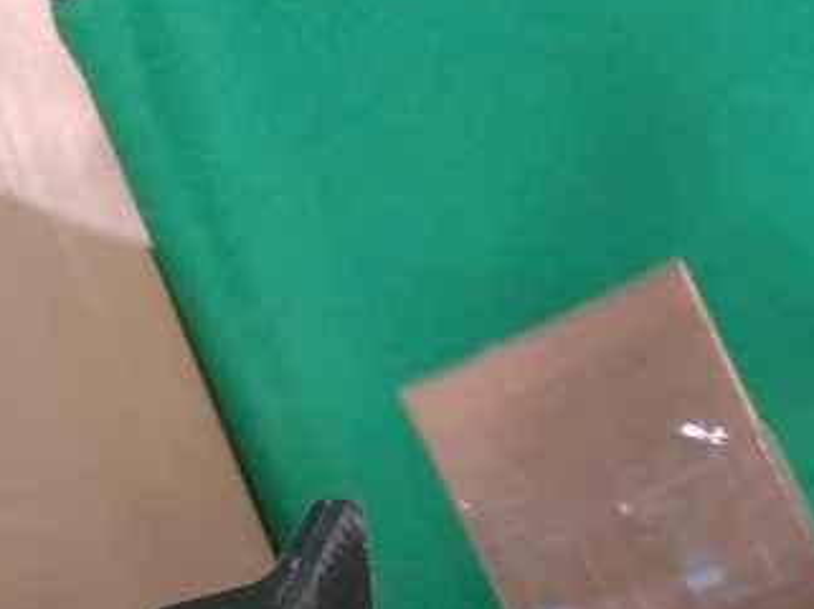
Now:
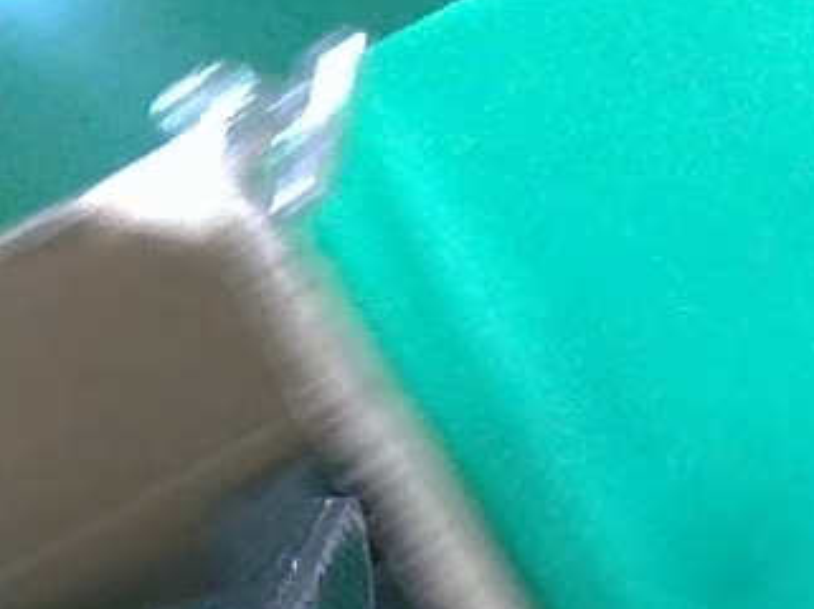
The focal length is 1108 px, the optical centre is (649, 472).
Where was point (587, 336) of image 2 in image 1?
[339, 182]
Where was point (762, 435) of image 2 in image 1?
[502, 311]
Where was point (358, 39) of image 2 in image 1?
out of view
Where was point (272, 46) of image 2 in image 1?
out of view
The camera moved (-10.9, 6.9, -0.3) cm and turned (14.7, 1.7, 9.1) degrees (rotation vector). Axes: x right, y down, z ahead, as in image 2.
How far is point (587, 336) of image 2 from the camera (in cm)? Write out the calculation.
In image 1: (339, 182)
Lens distortion: small
Corrected for the turn = (339, 182) rotated by (-14.7, -1.7, -9.1) degrees = (293, 524)
Parallax in x = 293 - 587 = -294 px
Pixels from centre = 293 - 649 = -356 px
Depth = (focal length × move right - pixels from centre × move ahead) / parallax = (1108 × (-10.9) - (-356) × (-0.3)) / (-294) = (-12077.2 - 106.8) / (-294) = -12184 / (-294) = 41.4 cm
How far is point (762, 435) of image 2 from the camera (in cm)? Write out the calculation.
In image 1: (502, 311)
Lens distortion: small
Corrected for the turn = (502, 311) rotated by (-14.7, -1.7, -9.1) degrees = (468, 624)
Parallax in x = 468 - 762 = -294 px
Pixels from centre = 468 - 649 = -181 px
Depth = (focal length × move right - pixels from centre × move ahead) / parallax = (1108 × (-10.9) - (-181) × (-0.3)) / (-294) = (-12077.2 - 54.3) / (-294) = -12131.5 / (-294) = 41.3 cm
